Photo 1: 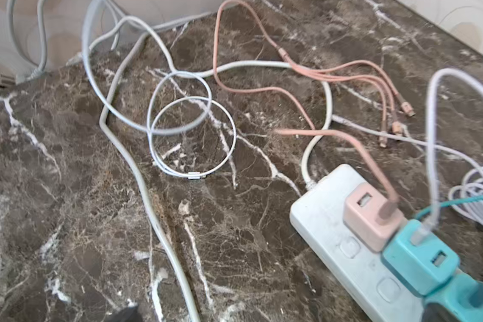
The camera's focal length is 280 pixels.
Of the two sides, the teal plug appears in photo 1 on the right.
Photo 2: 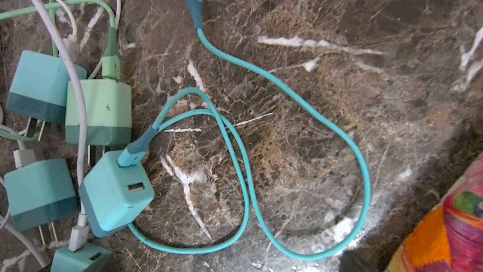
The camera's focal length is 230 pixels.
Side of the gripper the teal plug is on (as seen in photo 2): left
